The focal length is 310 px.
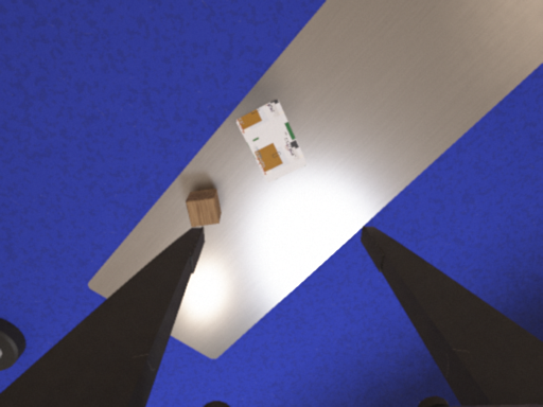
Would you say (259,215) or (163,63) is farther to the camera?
(259,215)

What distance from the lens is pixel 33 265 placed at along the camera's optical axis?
41.8 centimetres

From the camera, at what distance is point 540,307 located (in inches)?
19.83

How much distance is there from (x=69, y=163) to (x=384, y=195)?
38.9cm

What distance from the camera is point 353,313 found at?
48.4 cm

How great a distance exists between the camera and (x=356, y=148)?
38.4 cm

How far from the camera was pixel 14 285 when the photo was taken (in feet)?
1.41

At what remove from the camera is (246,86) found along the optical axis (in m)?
0.35

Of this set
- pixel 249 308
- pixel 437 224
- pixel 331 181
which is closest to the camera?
pixel 331 181

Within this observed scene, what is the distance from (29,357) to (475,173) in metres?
0.69

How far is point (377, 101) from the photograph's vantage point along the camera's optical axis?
0.36 meters

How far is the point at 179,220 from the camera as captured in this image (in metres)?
0.41

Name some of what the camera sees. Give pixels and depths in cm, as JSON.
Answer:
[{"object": "card", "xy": [272, 141], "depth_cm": 37.4}, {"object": "cube", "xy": [204, 208], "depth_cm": 36.6}]

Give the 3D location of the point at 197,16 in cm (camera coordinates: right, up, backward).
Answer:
(-7.5, 19.1, -32.1)

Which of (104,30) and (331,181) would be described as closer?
(104,30)

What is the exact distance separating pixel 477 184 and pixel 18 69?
0.55m

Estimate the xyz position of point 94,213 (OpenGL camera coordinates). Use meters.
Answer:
(-0.222, -0.013, -0.396)

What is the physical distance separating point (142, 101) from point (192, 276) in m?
0.23
